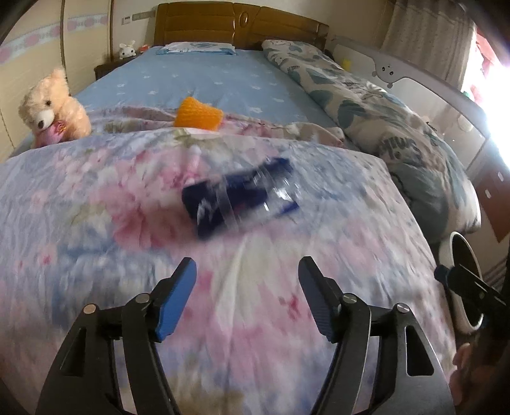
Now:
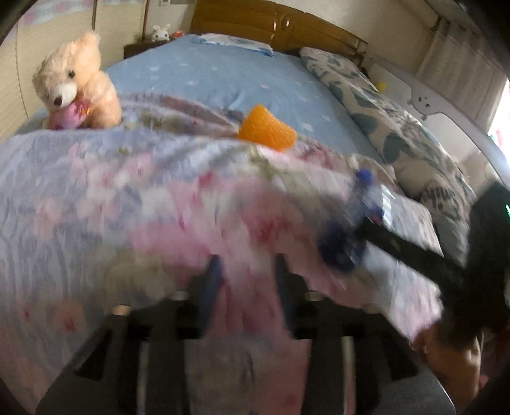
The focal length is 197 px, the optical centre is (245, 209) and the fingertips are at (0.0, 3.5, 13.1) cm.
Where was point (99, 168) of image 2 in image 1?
[73, 163]
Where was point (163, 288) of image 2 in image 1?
[104, 222]
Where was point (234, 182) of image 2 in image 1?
[160, 154]
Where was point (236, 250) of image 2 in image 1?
[152, 192]
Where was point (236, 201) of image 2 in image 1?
[159, 165]
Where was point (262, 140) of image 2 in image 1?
[193, 124]
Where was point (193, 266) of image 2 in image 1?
[123, 207]
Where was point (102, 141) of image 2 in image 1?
[75, 147]
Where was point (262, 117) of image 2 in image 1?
[190, 105]
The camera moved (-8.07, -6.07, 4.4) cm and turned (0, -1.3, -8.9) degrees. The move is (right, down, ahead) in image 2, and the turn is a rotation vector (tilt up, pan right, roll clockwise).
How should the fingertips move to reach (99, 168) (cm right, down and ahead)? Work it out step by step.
Same point in image 1: (73, 163)
Lens distortion: too large to triangulate
Estimated depth ≈ 15.7 cm
Right of the camera ≈ -14.8 cm
Down from the camera ≈ -4.2 cm
From the fingertips = (right, down, depth) − fingertips = (-14.8, -4.2, 15.7) − (0.0, 3.5, 13.1) = (-14.8, -7.7, 2.6) cm
If I closed now, would that point be between the fingertips? no
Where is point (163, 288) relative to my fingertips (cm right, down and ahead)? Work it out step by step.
Same point in image 1: (104, 222)
Lens distortion: too large to triangulate
Estimated depth ≈ 11.5 cm
Right of the camera ≈ -5.4 cm
Down from the camera ≈ 5.2 cm
From the fingertips = (right, down, depth) − fingertips = (-5.4, 5.2, 11.5) − (0.0, 3.5, 13.1) = (-5.4, 1.7, -1.6) cm
If I closed now, would that point be between the fingertips? no
